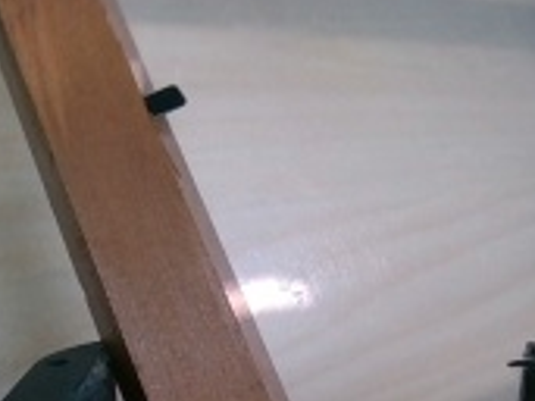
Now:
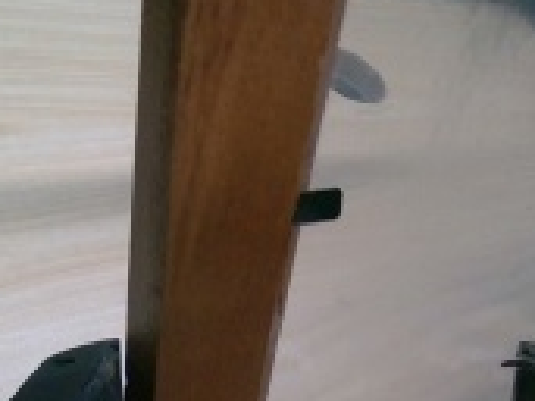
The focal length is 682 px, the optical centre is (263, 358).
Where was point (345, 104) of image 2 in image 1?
out of view
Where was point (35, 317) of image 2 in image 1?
hidden
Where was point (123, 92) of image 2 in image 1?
out of view
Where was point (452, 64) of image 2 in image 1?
out of view
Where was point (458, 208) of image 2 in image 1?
out of view
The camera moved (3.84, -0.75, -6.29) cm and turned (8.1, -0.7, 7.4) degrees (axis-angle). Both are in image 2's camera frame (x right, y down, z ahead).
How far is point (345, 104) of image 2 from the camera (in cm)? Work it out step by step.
In image 1: out of view, so can't triangulate
Depth: about 7.8 cm
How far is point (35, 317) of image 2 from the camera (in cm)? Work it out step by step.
In image 1: hidden, so can't triangulate
Depth: about 22.4 cm
